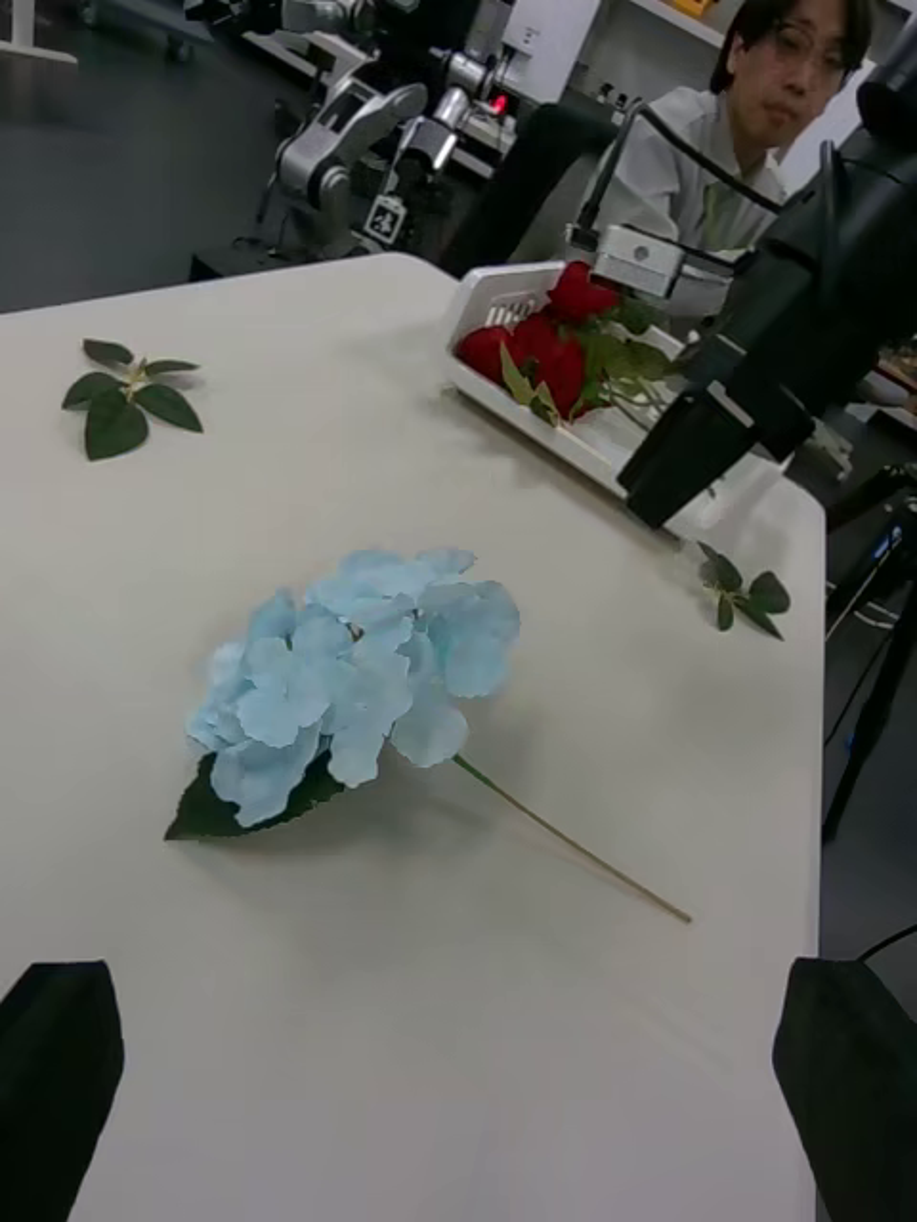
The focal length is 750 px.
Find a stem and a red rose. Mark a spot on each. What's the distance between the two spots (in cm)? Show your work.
Stem: at (650, 898), depth ≈ 41.8 cm
Red rose: at (574, 298), depth ≈ 86.2 cm
Gap in the image plane ≈ 52.4 cm
Depth gap = 86.2 - 41.8 = 44.4 cm
Total distance = √(gap in the image plane² + depth gap²) = √(52.4² + 44.4²) = 68.7 cm
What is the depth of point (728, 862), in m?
0.463
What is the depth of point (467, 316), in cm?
77.9
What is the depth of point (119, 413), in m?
0.538
